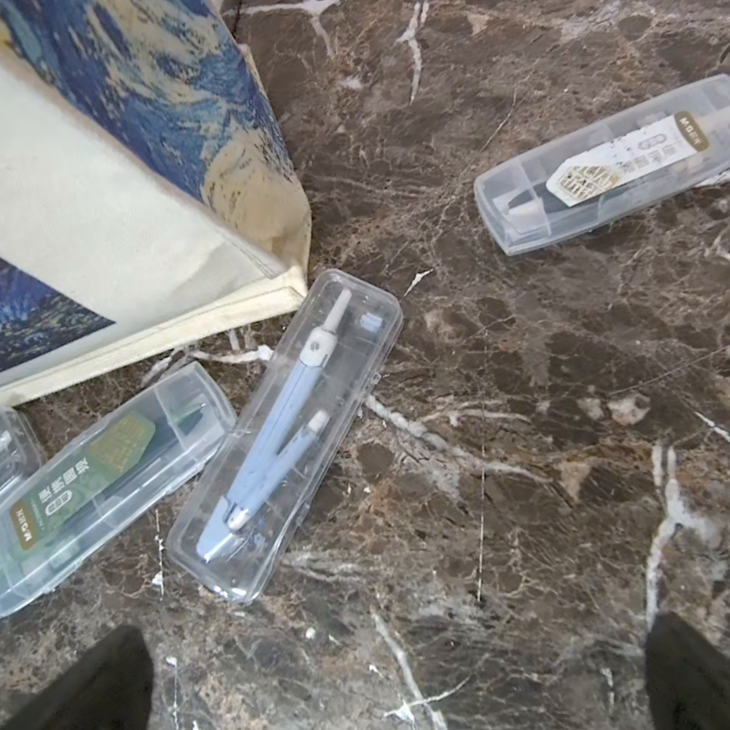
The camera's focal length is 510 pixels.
Input: Determine if the end effector, advanced 200 mm along its pointing direction, would still be short of the pale-blue compass case at pixel (283, 434).
A: Yes B: No
Output: B
Input: Gripper needs to go left or right to reach the pale-blue compass case at pixel (283, 434)?
A: left B: right
Output: A
